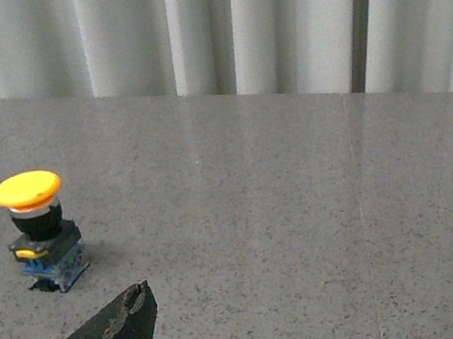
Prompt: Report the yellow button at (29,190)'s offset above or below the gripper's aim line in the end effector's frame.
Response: Down by 8.5 centimetres

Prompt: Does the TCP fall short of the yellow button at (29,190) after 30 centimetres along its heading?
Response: No

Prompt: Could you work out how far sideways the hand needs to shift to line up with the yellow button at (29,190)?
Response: Left by 17.5 centimetres

